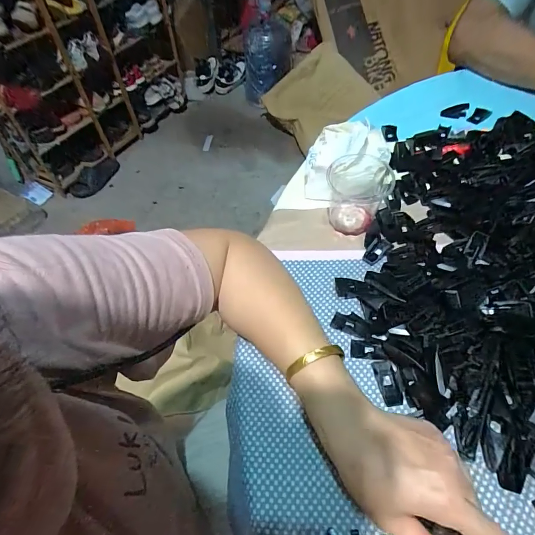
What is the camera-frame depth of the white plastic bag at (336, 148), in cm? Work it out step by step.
Edge pixels: (304, 197), (387, 144)
Real size parallel to the image plane ≈ 13.1 cm
Size in pixels = √((387 - 304)² + (197 - 144)²) = 98 px
Focal length ≈ 350 px
Depth = focal length · real size / size in pixels = 350 · 13.1 / 98 = 46.8 cm
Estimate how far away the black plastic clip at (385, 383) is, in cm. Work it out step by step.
Edge pixels: (380, 360), (396, 406)
Real size parallel to the image plane ≈ 4.5 cm
Size in pixels = √((396 - 380)² + (406 - 360)²) = 49 px
Depth = focal length · real size / size in pixels = 350 · 4.5 / 49 = 32.1 cm
